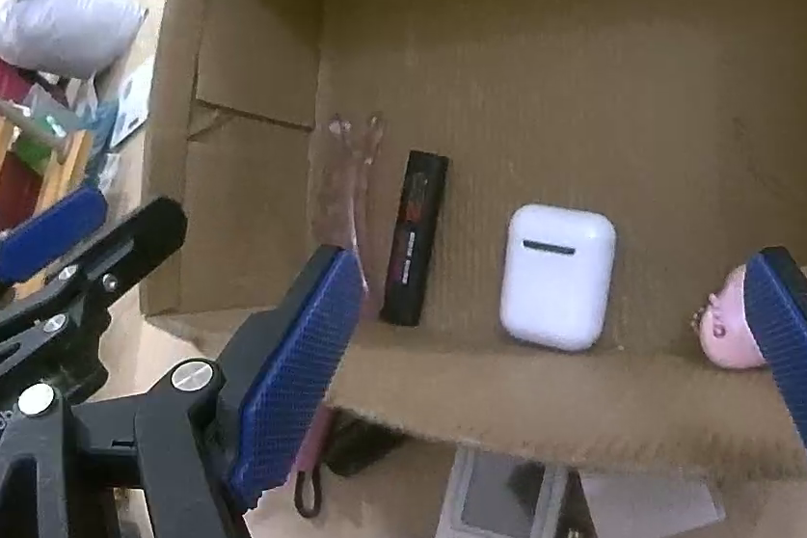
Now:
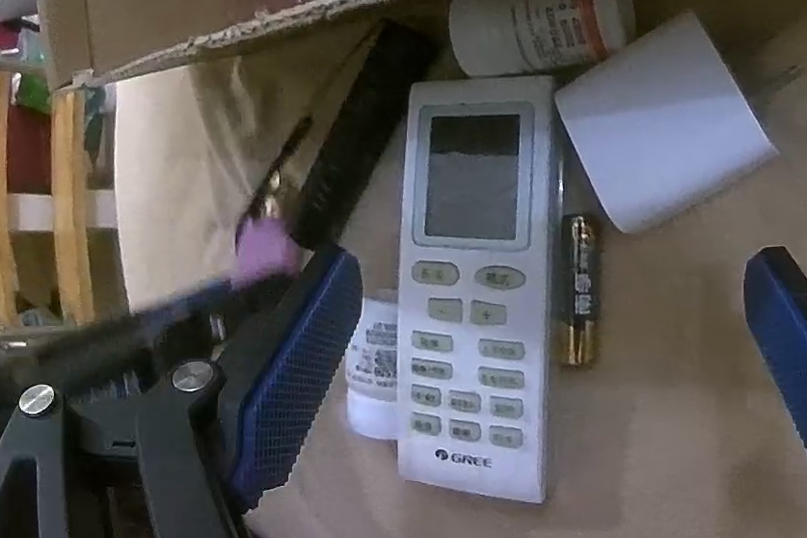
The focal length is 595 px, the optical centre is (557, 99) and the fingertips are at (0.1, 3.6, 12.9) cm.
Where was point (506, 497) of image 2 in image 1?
out of view
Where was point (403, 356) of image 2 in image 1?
out of view
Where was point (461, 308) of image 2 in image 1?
out of view
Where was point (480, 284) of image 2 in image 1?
out of view
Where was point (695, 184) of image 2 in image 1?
[664, 531]
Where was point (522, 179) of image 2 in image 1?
[540, 504]
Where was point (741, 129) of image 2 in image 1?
[702, 510]
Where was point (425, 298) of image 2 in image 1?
out of view
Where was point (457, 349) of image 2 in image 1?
out of view
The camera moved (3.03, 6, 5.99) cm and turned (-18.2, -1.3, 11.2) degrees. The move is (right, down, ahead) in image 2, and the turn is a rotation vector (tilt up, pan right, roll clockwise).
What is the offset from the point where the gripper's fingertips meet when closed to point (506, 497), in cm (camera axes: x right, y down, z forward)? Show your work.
In image 1: out of view, so can't triangulate
Depth ≈ 13.6 cm
Right of the camera ≈ -1.4 cm
Down from the camera ≈ 10.9 cm
Offset = (right, down, depth) - fingertips = (-1.4, 10.9, 13.6) - (0.1, 3.6, 12.9) = (-1.5, 7.3, 0.7) cm
Would the fingertips close on that exact spot? no
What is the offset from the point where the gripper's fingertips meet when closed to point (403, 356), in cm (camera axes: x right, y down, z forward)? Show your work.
In image 1: out of view, so can't triangulate
Depth ≈ 15.1 cm
Right of the camera ≈ -4.3 cm
Down from the camera ≈ 7.1 cm
Offset = (right, down, depth) - fingertips = (-4.3, 7.1, 15.1) - (0.1, 3.6, 12.9) = (-4.4, 3.5, 2.2) cm
Would the fingertips close on that exact spot? no
